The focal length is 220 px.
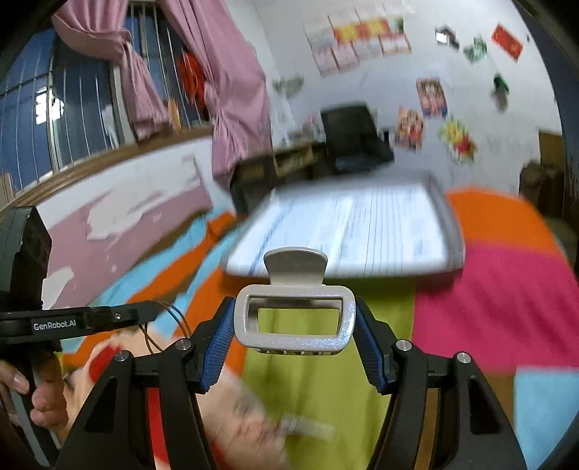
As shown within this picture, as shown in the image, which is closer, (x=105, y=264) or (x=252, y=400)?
(x=252, y=400)

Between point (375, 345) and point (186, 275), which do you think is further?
point (186, 275)

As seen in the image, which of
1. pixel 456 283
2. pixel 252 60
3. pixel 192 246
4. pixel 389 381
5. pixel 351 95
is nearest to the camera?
pixel 389 381

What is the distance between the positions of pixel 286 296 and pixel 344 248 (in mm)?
224

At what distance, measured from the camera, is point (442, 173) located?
1.611m

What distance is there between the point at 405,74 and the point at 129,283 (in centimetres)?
240.7

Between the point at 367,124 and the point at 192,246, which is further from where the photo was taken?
the point at 367,124

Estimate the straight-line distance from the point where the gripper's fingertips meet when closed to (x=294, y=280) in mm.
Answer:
30

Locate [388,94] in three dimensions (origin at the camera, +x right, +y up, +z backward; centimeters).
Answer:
(86.1, 133.1, -151.5)

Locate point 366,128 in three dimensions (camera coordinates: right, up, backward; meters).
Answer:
(0.636, 0.985, -1.629)

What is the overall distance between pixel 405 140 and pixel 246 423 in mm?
2143

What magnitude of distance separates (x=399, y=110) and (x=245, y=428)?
2195 mm

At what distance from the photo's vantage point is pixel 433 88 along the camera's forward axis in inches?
49.86

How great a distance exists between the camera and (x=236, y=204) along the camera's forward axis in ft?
4.541

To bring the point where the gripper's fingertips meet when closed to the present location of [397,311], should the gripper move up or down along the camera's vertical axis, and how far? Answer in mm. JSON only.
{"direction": "down", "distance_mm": 40}

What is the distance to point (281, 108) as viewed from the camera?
1.893m

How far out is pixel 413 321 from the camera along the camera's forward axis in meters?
0.208

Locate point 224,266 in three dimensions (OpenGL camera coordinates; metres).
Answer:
(-0.104, -0.034, -0.336)

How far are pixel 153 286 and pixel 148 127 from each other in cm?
76.2

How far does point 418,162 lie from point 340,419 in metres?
2.089

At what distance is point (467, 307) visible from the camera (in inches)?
7.31

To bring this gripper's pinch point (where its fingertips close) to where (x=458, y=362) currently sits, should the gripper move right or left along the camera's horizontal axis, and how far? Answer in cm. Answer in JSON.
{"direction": "right", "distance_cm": 6.2}

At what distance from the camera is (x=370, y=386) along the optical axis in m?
0.187

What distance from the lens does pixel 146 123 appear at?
796 mm

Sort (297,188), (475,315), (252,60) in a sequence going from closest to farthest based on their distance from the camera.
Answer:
(475,315) → (297,188) → (252,60)

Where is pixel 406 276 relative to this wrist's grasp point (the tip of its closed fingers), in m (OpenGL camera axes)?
(0.120, 0.002, -0.082)

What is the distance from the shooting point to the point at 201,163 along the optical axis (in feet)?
3.848
